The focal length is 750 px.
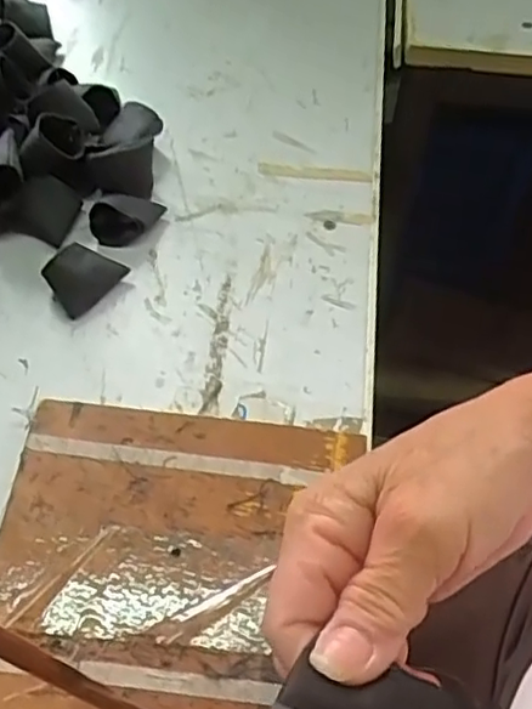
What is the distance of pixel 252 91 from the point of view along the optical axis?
558 millimetres

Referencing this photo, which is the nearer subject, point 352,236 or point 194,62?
point 352,236

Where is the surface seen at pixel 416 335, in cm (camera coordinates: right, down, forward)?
(21.4, -2.7, 108.1)

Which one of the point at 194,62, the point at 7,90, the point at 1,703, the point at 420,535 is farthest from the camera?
the point at 194,62

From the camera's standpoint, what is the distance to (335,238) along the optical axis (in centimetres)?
48.7

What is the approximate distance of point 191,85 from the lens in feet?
1.83

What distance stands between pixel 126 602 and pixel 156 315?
0.17 metres

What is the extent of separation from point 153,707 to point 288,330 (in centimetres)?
21.7

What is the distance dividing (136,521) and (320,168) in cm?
27.3

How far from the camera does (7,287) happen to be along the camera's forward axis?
0.46 metres

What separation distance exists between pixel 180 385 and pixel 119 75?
265 millimetres

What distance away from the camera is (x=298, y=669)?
0.680 ft

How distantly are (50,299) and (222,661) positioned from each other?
0.768 ft

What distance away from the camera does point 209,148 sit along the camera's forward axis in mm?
527

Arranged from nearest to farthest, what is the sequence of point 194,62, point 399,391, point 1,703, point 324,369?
point 1,703 < point 324,369 < point 194,62 < point 399,391

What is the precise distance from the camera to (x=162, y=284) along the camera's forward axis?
1.521 feet

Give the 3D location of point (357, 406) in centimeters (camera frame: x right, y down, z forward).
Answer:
(5.1, 2.9, 42.0)

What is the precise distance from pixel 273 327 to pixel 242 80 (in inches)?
8.57

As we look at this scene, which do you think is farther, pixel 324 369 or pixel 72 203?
pixel 72 203

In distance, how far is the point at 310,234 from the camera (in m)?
0.49

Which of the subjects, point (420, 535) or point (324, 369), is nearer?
point (420, 535)

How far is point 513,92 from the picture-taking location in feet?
2.03

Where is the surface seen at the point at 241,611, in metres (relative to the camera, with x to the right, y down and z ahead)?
(-0.012, 0.120, 0.346)
